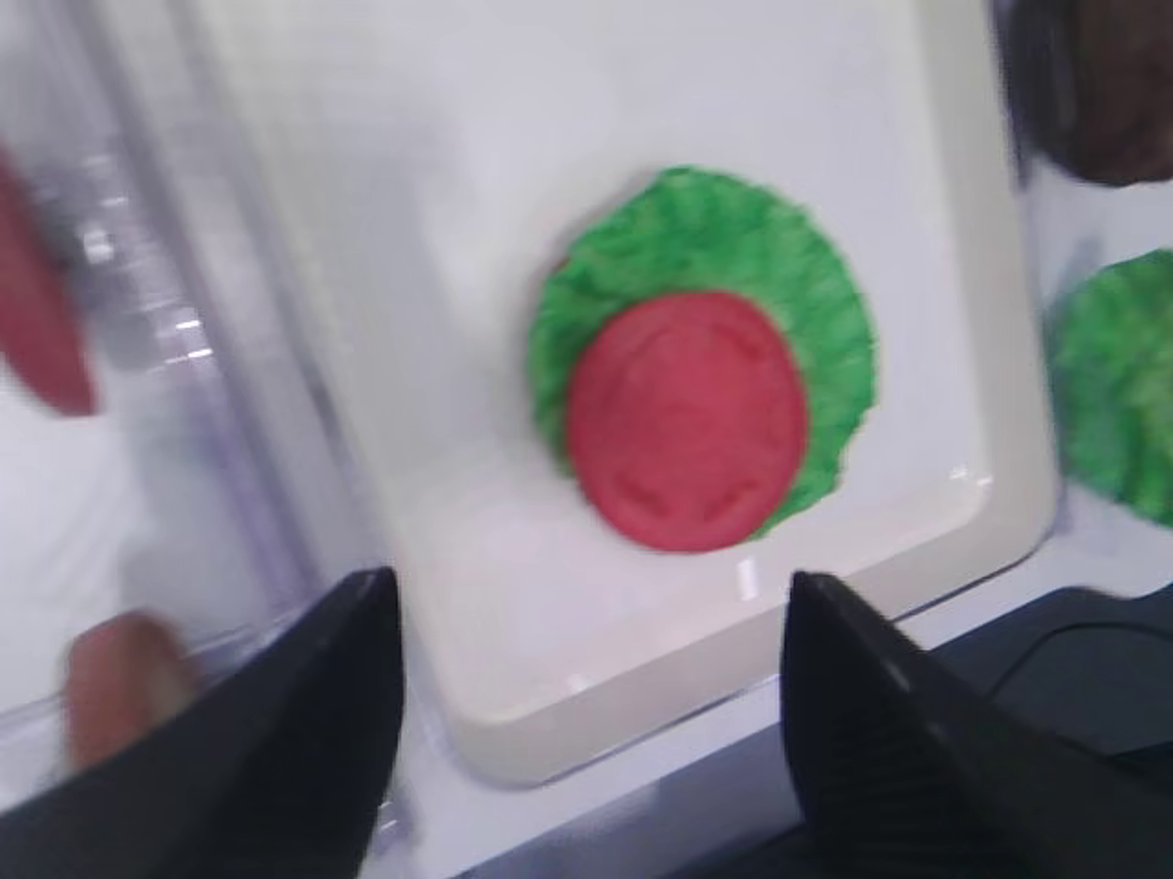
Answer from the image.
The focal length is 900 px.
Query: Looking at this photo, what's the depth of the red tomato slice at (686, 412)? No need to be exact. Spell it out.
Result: Twenty-five centimetres.
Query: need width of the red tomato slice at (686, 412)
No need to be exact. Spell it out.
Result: Seven centimetres.
